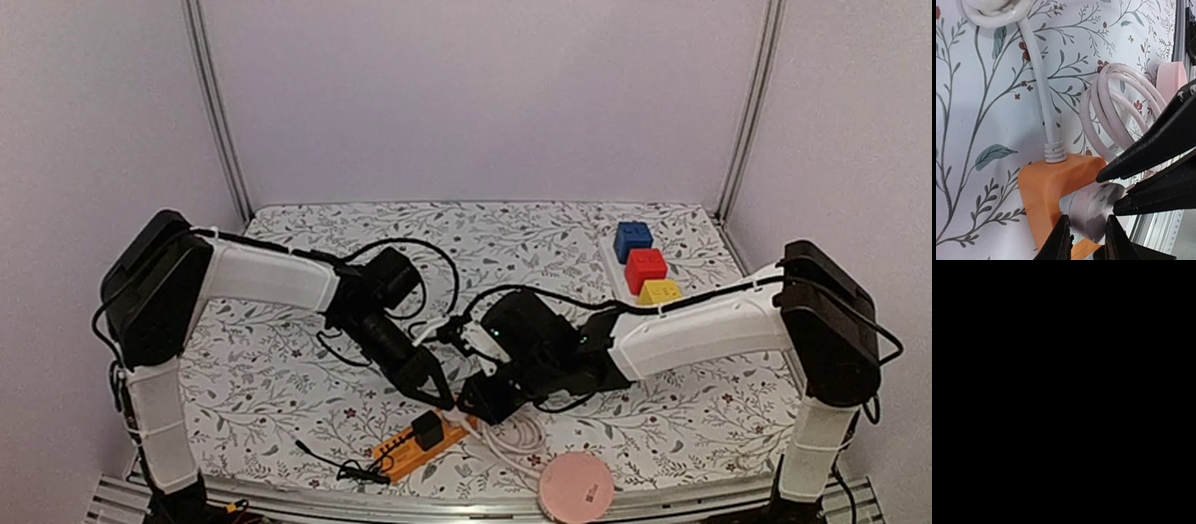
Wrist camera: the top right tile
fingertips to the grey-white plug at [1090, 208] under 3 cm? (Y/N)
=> Y
